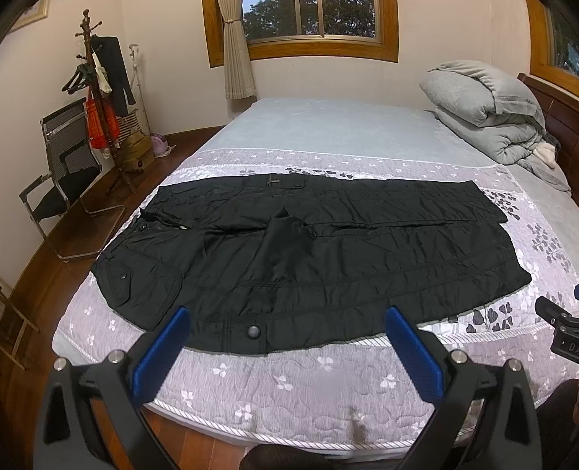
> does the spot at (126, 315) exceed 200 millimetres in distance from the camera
Yes
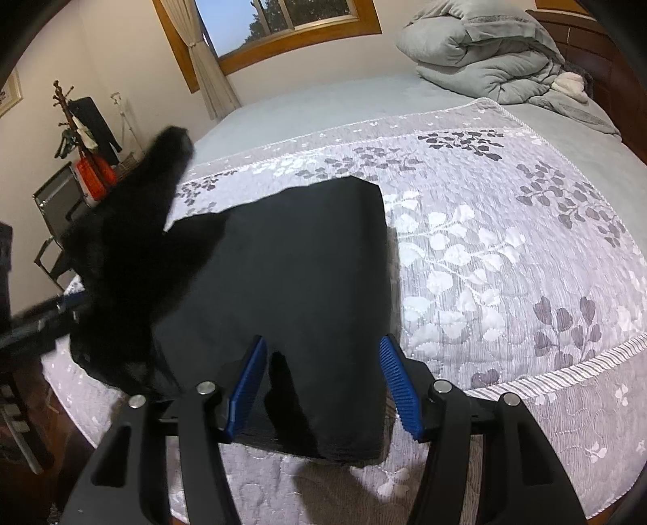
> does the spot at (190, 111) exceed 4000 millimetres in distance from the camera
No
